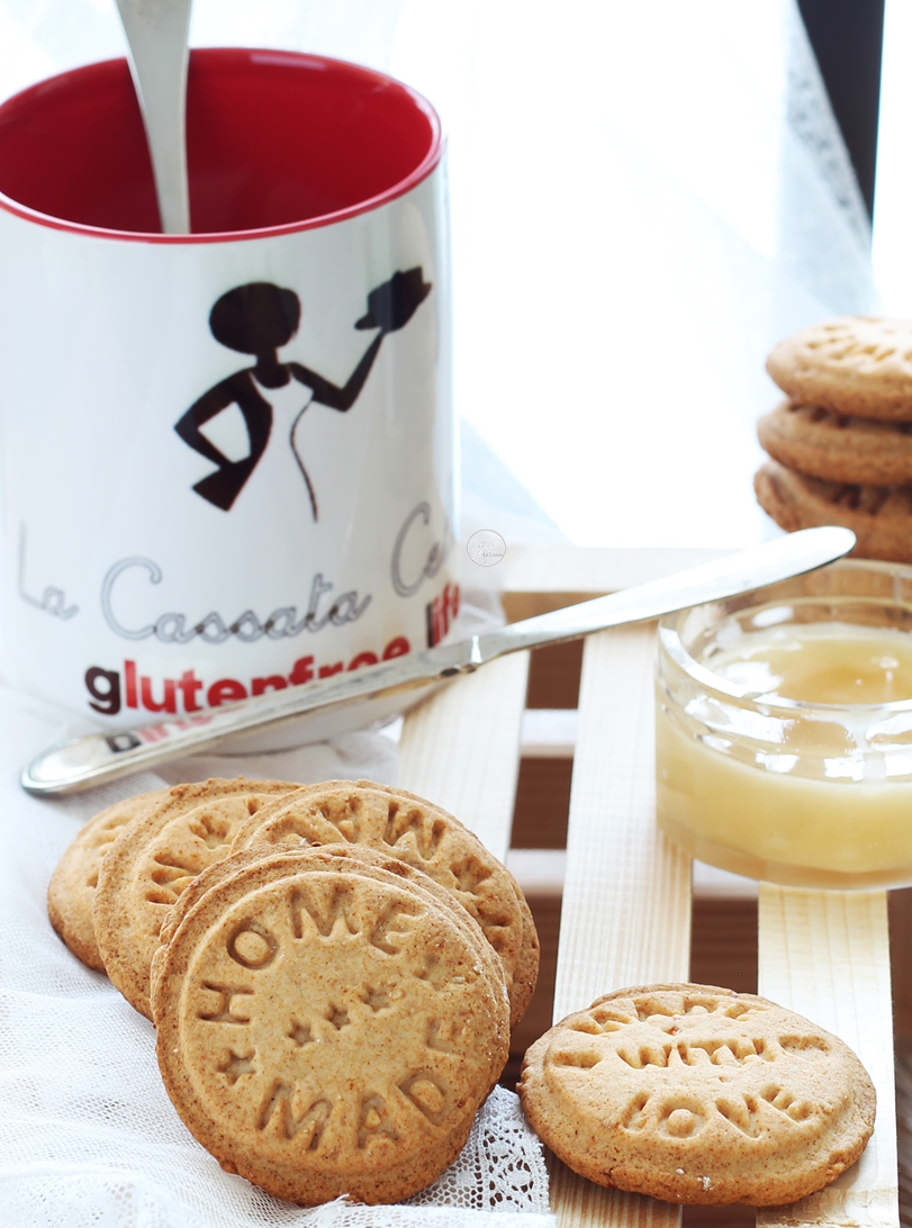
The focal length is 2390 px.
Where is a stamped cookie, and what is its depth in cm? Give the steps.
Position in the image: (330, 1028)
Endpoints: (177, 928), (469, 1126)
Apparent size = √((469 − 177)² + (1126 − 928)²) = 353 px
Actual size ≈ 6.2 cm
Depth = focal length × actual size ÷ apparent size = 2390 × 6.2 ÷ 353 = 42.0 cm
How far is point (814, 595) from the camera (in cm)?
54.1
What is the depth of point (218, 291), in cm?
48.5
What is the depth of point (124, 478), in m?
0.503
